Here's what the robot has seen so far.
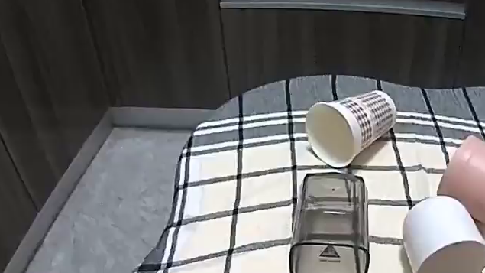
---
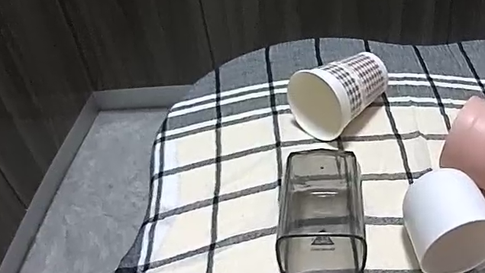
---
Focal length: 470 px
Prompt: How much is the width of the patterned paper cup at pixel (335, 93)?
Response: roughly 6.3 centimeters

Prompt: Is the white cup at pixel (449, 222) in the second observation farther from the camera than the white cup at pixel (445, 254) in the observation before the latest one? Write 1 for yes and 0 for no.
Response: 0

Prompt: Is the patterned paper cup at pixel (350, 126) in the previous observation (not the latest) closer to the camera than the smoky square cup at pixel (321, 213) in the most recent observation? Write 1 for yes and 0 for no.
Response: 0

